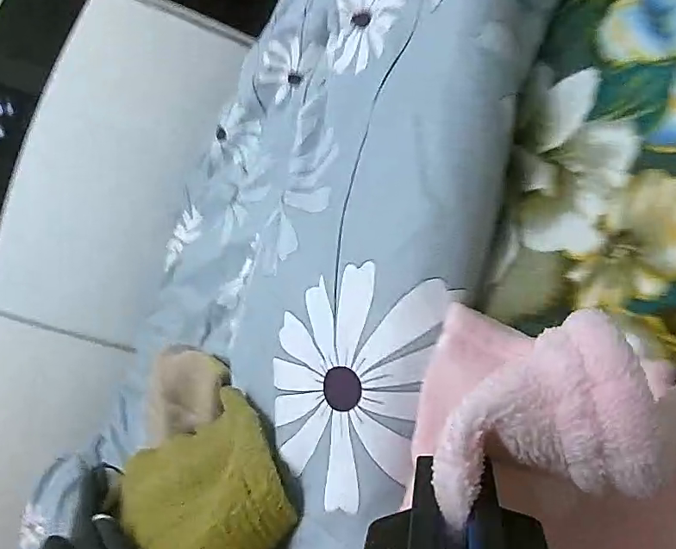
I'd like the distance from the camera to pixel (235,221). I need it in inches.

31.3 in

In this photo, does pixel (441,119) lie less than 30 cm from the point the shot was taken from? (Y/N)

N

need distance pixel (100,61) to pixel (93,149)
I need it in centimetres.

24.7 cm

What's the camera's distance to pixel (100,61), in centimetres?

129.6 cm

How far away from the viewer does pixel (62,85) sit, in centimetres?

126.6 cm

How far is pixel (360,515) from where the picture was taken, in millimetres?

353 mm

